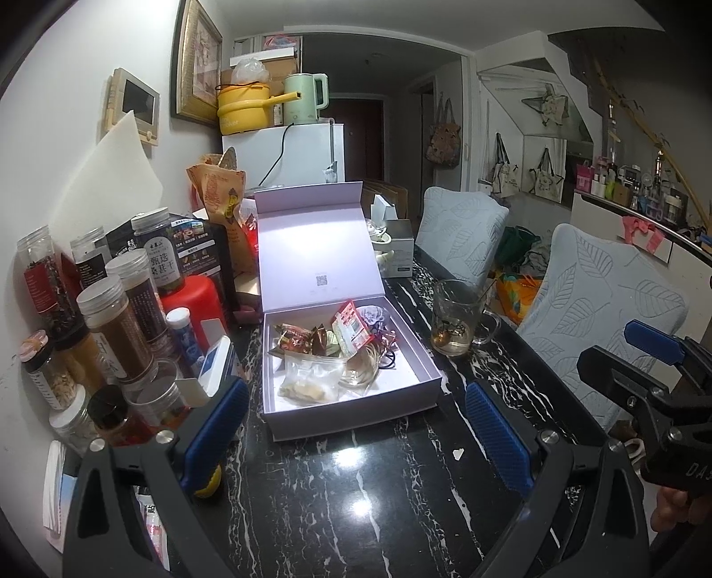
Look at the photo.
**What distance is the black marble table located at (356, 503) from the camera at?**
23.4 cm.

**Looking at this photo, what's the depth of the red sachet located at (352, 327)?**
42.0 cm.

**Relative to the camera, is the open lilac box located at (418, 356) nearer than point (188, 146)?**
Yep.

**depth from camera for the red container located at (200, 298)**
33.4 cm.

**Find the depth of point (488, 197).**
81.2 cm.

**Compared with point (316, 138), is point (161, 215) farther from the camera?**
Nope.

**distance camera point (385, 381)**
39.3 cm.

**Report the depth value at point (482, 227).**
76.5 cm.

